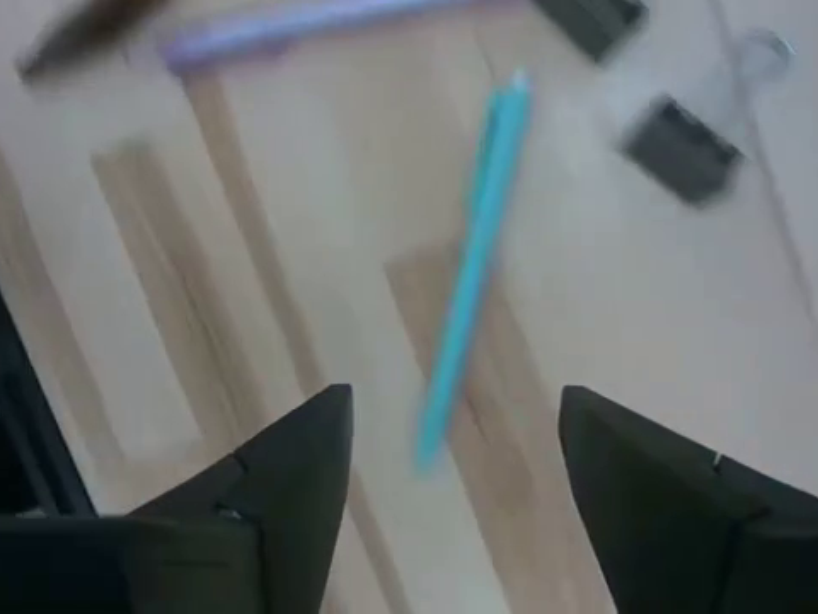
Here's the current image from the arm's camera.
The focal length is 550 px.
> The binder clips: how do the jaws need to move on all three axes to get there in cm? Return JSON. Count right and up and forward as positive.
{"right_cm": 7.9, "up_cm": 4.3, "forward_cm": 9.1}
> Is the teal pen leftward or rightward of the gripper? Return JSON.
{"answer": "right"}
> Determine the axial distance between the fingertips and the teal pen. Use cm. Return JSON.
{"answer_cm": 8.9}
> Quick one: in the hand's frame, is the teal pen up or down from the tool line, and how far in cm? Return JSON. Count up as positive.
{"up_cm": 0.6}
